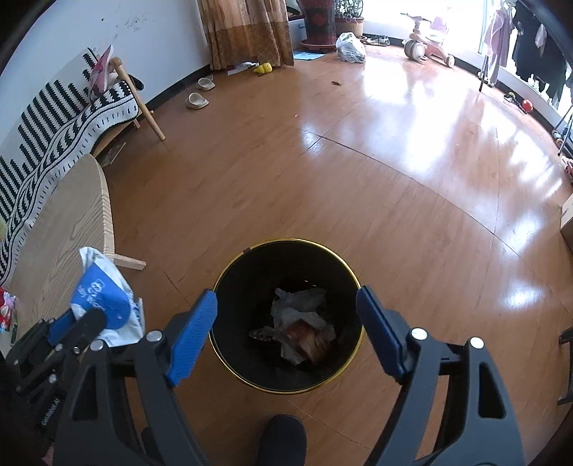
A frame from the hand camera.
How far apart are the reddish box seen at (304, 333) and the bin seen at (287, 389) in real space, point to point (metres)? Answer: 0.186
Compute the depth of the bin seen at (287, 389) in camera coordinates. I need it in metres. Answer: 0.252
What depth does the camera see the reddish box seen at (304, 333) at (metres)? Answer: 0.434
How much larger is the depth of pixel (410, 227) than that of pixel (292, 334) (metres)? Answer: 0.157
